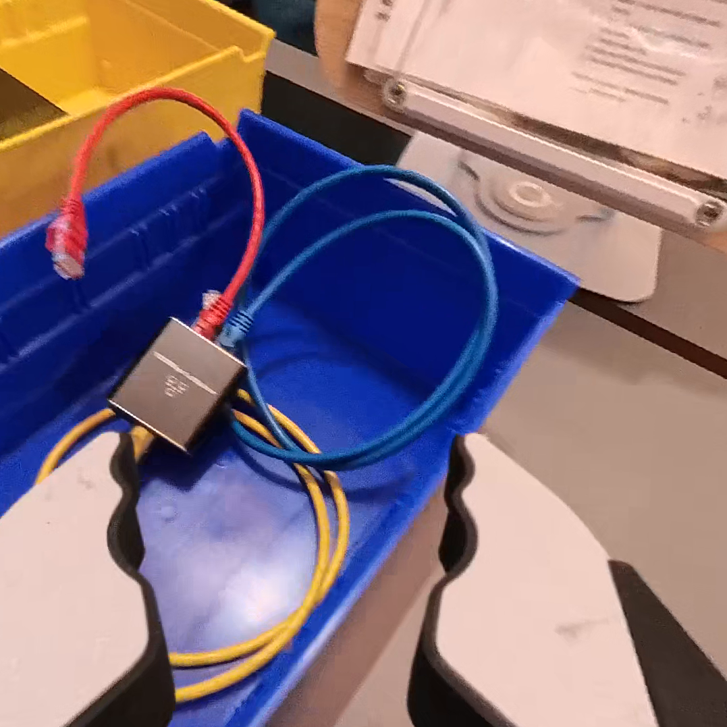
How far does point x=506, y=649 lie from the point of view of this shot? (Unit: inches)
about 2.8 inches
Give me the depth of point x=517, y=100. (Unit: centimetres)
about 36.6 centimetres
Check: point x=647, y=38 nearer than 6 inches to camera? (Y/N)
N
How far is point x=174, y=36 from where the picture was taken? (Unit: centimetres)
about 45.9 centimetres
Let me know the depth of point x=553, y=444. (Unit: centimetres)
about 35.5 centimetres
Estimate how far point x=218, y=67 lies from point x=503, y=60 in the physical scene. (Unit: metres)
about 0.173 metres
